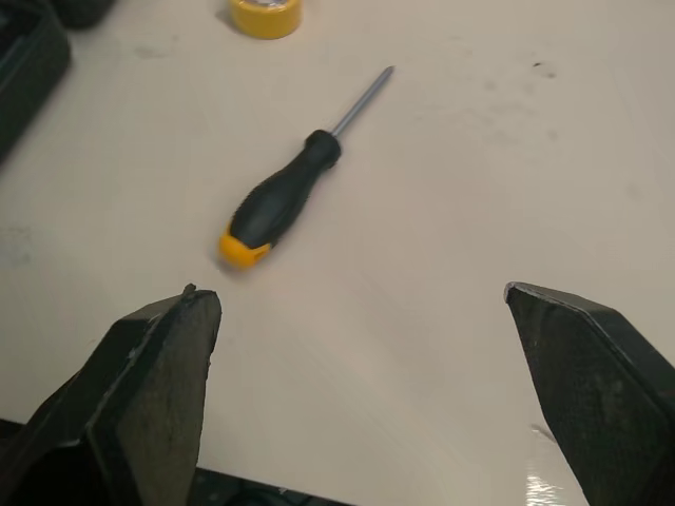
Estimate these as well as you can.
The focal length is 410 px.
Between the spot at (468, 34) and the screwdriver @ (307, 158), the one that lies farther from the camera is the spot at (468, 34).
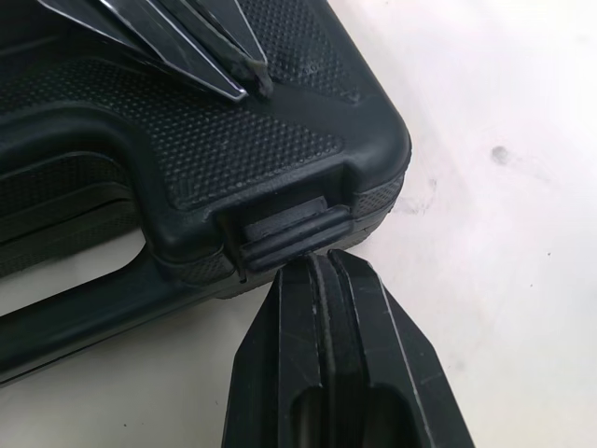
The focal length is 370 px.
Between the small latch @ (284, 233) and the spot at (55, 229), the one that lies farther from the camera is the spot at (55, 229).
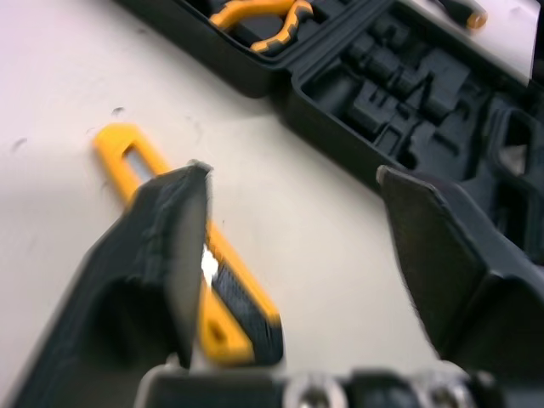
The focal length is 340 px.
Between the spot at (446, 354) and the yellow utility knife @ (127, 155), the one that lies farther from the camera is the yellow utility knife @ (127, 155).
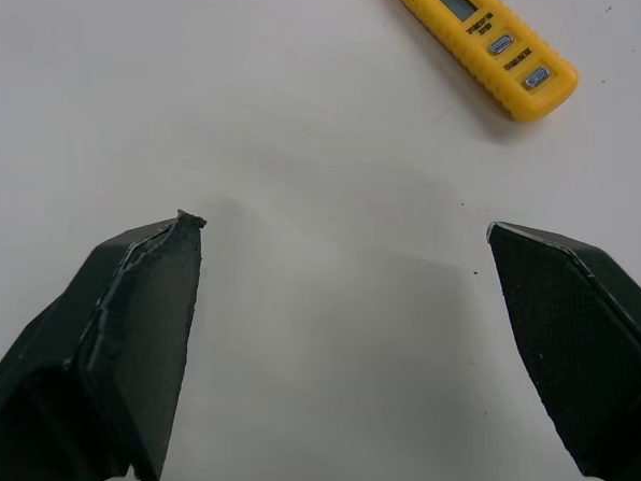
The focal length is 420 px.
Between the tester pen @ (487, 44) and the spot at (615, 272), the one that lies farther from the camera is the tester pen @ (487, 44).
